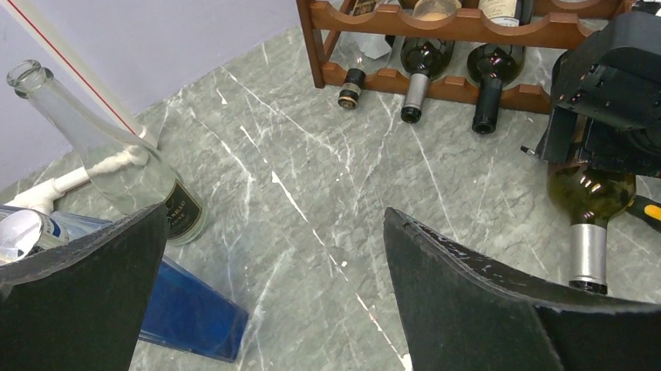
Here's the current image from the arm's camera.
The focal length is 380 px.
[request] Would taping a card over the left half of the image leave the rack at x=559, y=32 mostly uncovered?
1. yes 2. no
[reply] 1
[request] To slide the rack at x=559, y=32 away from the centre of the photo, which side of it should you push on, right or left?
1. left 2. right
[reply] 1
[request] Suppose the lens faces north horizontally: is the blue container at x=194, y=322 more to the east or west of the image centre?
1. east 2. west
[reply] 2
